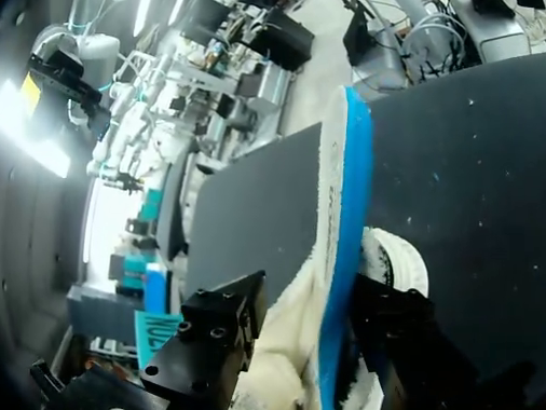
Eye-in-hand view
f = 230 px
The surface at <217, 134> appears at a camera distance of 3.01 meters.
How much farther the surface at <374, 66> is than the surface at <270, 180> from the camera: 0.40 meters.
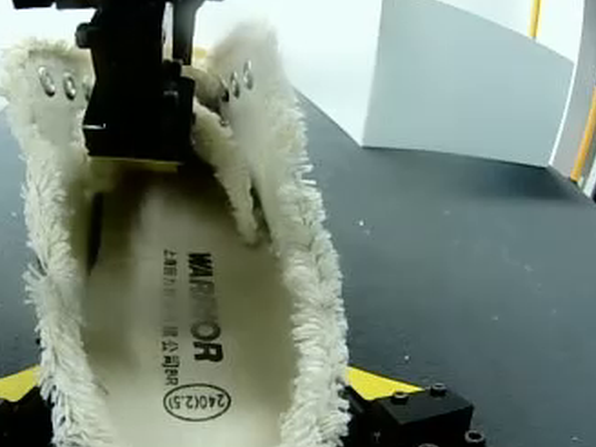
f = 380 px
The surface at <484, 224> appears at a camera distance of 0.25 meters.
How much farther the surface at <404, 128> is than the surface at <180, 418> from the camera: 0.24 meters.
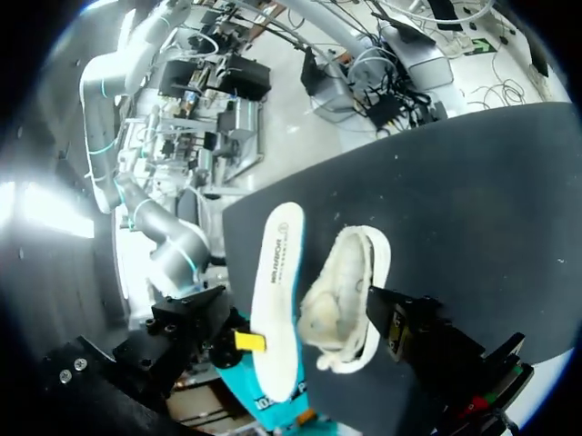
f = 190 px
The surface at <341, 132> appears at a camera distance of 1.08 meters.
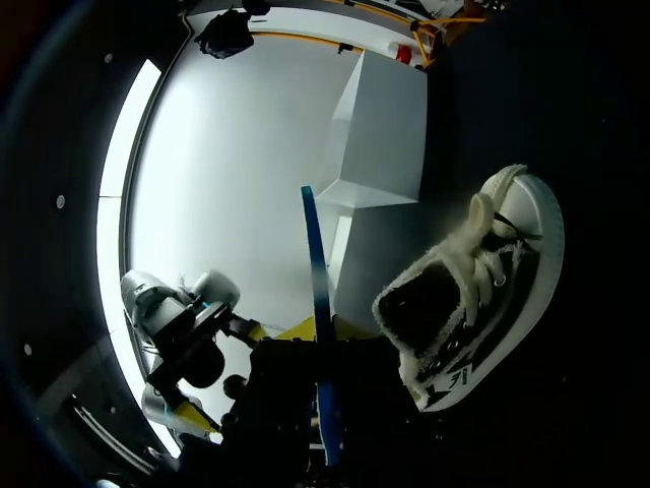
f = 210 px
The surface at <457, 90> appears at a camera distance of 0.23 meters.
